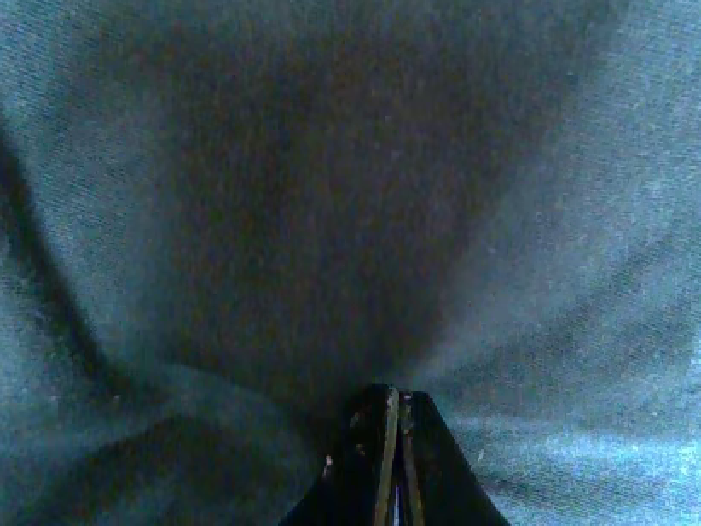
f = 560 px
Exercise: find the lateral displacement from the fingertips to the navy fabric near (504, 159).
right by 18mm
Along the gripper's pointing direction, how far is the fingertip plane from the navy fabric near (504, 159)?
15mm
